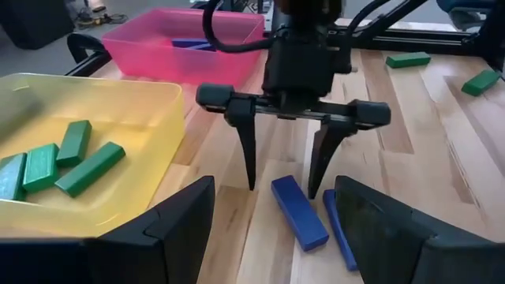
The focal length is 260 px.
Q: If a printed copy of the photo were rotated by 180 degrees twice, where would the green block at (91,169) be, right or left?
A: left
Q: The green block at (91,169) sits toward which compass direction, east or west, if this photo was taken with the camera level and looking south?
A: east
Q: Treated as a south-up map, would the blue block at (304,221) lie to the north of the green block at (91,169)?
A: yes
